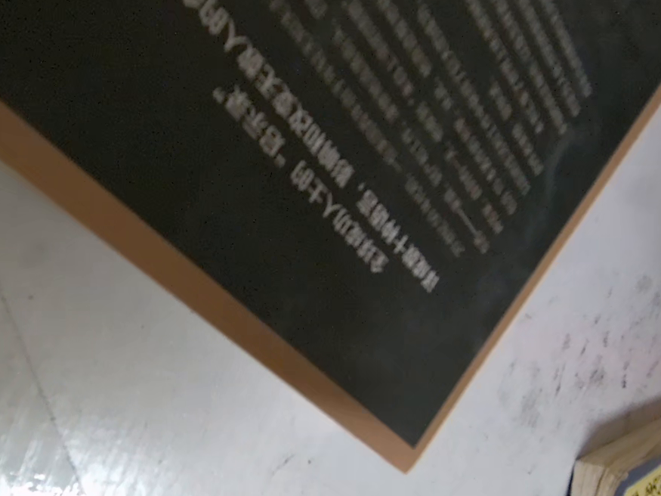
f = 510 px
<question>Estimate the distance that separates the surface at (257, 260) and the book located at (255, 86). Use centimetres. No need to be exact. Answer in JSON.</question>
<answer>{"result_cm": 3}</answer>
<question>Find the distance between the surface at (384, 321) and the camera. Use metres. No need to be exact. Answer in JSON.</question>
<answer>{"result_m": 0.12}</answer>
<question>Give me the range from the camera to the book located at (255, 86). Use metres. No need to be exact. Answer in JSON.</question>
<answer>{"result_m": 0.09}</answer>
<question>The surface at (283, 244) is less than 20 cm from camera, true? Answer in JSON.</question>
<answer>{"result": true}</answer>
